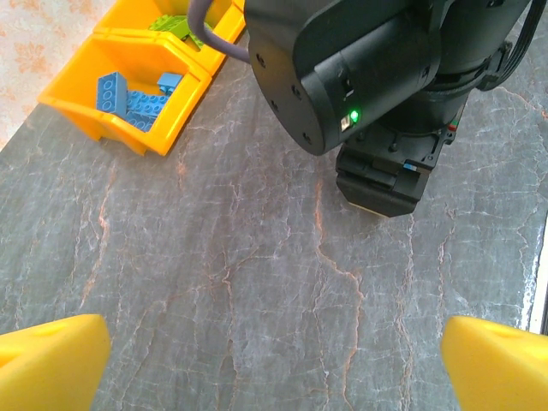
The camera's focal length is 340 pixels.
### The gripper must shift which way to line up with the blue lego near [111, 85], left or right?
Confirmed: left.

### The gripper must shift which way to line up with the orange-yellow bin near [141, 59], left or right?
Confirmed: left.

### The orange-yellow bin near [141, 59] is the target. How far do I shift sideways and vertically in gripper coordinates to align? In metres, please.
Shift 0.174 m left and 0.054 m up.

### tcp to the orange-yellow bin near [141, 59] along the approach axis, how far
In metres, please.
0.403 m along the approach axis.

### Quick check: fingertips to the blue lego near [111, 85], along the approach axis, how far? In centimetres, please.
About 38.2 cm, forward only.

